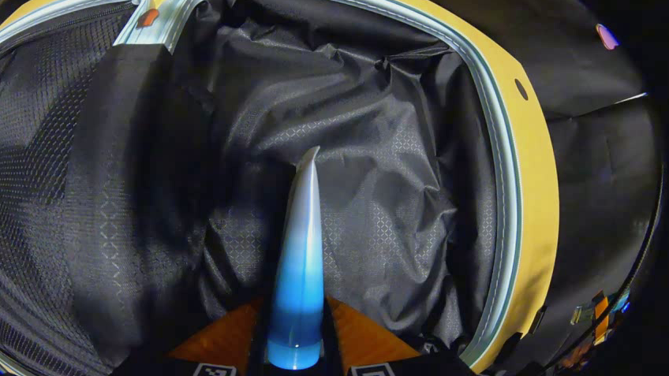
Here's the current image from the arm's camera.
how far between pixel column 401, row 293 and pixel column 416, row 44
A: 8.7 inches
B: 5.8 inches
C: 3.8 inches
A
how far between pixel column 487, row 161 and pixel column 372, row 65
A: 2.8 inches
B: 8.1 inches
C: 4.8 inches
C
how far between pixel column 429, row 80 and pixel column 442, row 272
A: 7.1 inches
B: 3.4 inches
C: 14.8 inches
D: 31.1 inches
A
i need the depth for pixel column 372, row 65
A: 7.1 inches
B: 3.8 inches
A
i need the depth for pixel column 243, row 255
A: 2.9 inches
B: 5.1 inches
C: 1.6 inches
B
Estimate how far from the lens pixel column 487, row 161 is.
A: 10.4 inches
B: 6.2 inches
B
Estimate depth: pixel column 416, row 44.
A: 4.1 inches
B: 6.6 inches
B
